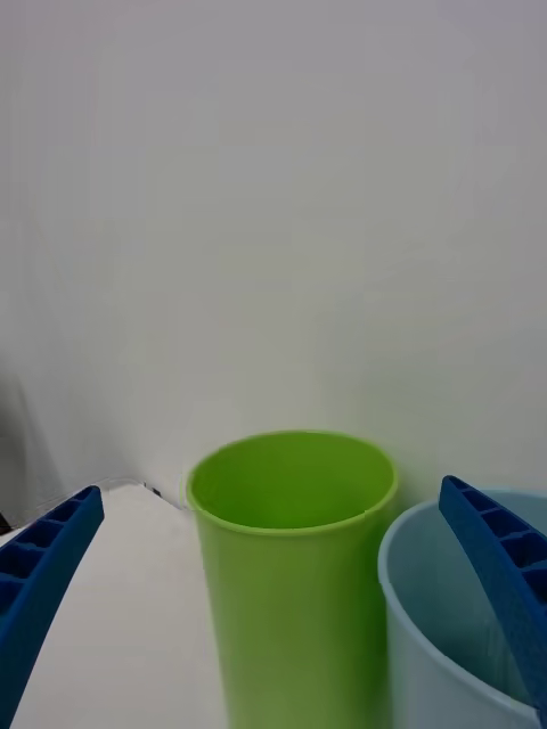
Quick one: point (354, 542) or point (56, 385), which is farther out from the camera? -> Point (56, 385)
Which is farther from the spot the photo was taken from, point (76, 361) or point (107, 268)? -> Point (76, 361)
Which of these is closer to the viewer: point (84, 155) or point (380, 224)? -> Point (380, 224)
